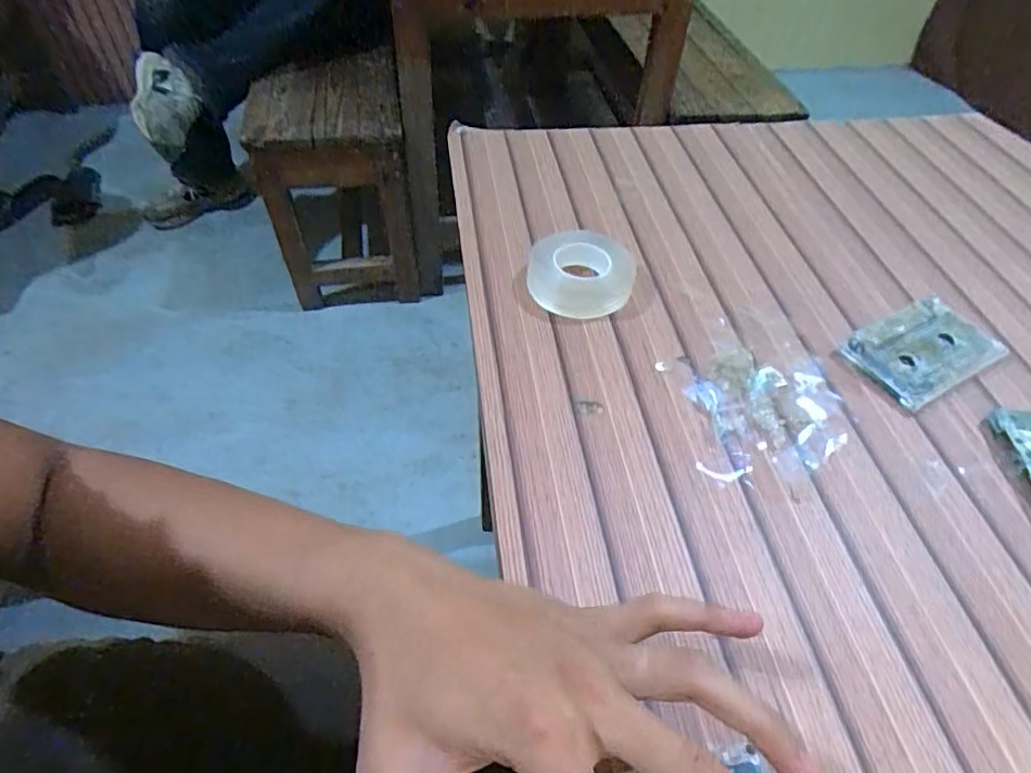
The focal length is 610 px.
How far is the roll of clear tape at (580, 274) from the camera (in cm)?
44.7
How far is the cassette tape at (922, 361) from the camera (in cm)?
41.4
